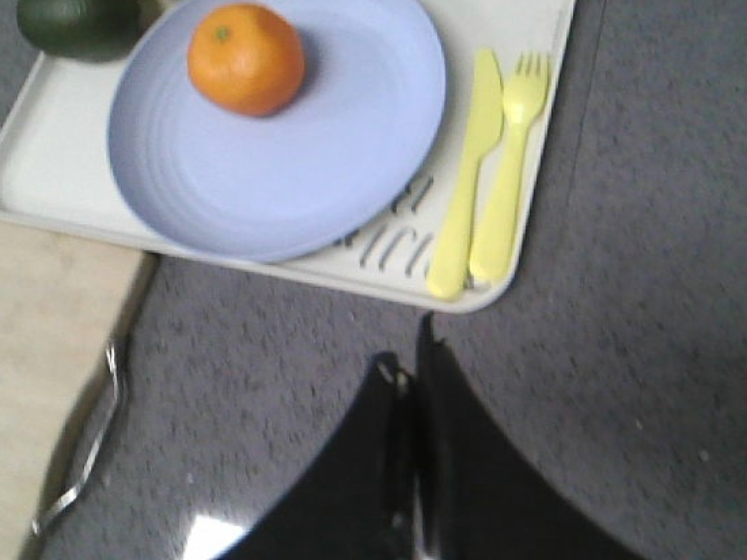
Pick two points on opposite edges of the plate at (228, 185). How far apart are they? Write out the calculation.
True size: about 22.2 cm
Edge pixels: (128, 203), (427, 14)
Size in pixels = sqrt((427 - 128)^2 + (203 - 14)^2) = 354 px
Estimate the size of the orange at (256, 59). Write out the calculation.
True size: about 7.0 cm
Edge pixels: (188, 59), (303, 59)
Size in pixels = 303 - 188 = 115 px
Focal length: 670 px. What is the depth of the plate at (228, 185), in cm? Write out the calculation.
Distance = focal length * true size / size in pixels = 670 * 22.2 / 354 = 42.0 cm
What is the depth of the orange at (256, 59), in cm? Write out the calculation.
Distance = focal length * true size / size in pixels = 670 * 7.0 / 115 = 40.8 cm
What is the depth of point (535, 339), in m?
0.36
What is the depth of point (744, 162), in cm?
37.8
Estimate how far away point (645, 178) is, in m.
0.39
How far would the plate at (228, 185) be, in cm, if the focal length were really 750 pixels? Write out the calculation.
Distance = focal length * true size / size in pixels = 750 * 22.2 / 354 = 47.0 cm
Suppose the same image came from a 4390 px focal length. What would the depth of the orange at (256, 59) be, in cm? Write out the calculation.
Distance = focal length * true size / size in pixels = 4390 * 7.0 / 115 = 267.2 cm
